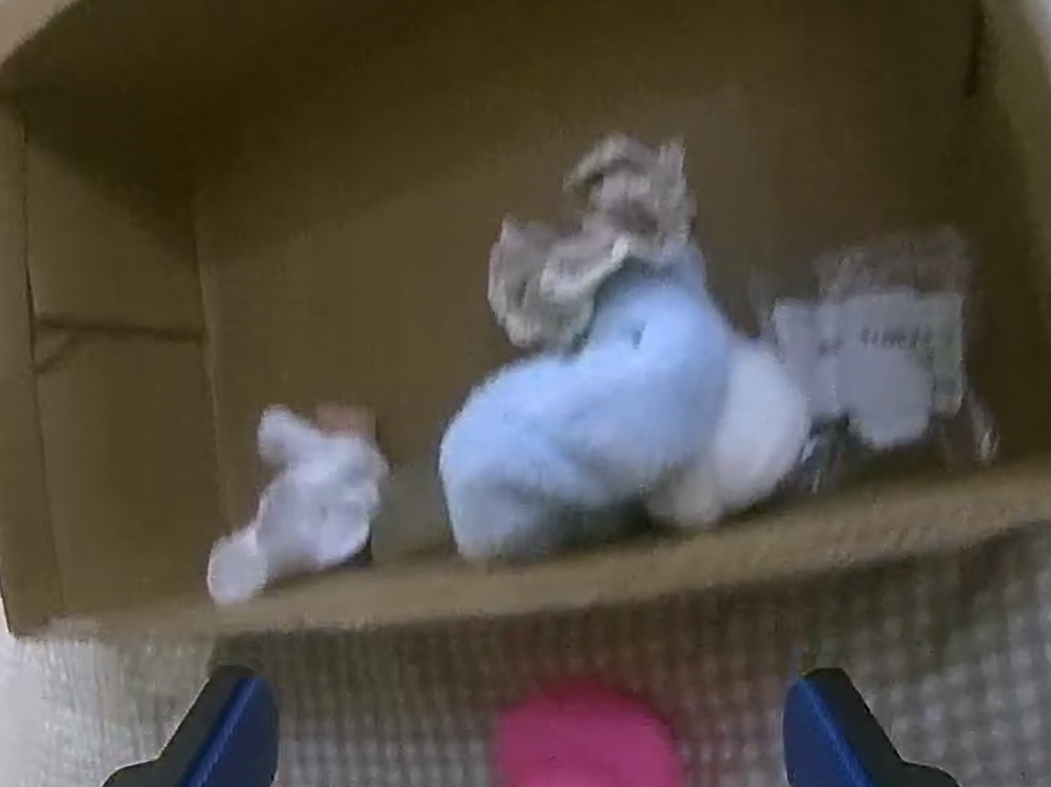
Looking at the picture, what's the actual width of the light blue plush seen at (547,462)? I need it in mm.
about 37 mm
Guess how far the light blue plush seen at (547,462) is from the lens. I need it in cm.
about 18.1 cm
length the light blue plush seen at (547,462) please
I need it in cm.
about 7.3 cm
